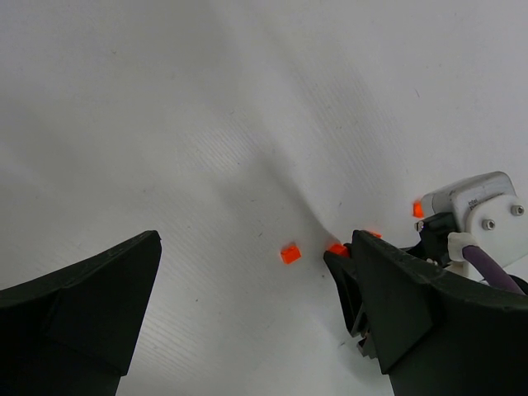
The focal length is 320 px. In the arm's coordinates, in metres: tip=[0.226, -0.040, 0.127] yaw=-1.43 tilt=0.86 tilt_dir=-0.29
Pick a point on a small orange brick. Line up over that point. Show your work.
Small orange brick: at (290, 255)
Where the gripper would land: (193, 205)
Error right in the picture: about 0.087 m
Error up in the picture: about -0.051 m
Picture right, in the arm's axes = (cos(yaw), sin(yaw)) = (cos(-1.43), sin(-1.43)) = (0.140, -0.990)
Picture up, in the arm's axes = (-sin(yaw), cos(yaw)) = (0.990, 0.140)
Move = error right * picture right + error up * picture up = 0.087 * (0.140, -0.990) + (-0.051) * (0.990, 0.140) = (-0.038, -0.093) m
Goal = tip + move = (0.226, -0.040) + (-0.038, -0.093) = (0.188, -0.133) m
Distance to move = sqrt((-0.038)^2 + (-0.093)^2) = 0.100 m
Lined up to begin with (within 0.02 m)? 0.100 >= 0.02, so no
